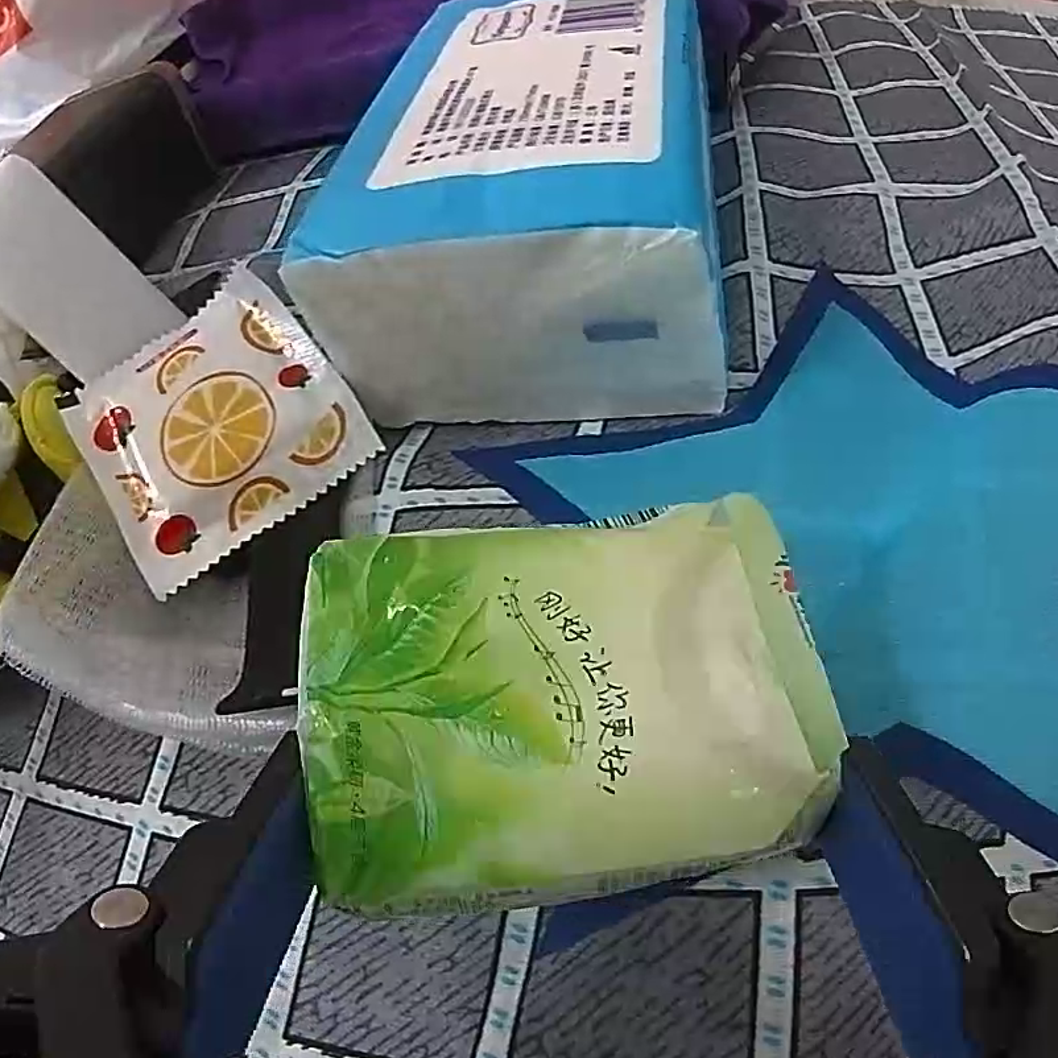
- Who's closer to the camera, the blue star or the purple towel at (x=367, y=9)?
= blue star
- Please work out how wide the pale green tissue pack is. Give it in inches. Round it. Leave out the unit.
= 3
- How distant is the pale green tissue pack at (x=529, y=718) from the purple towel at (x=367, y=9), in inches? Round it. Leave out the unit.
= 18
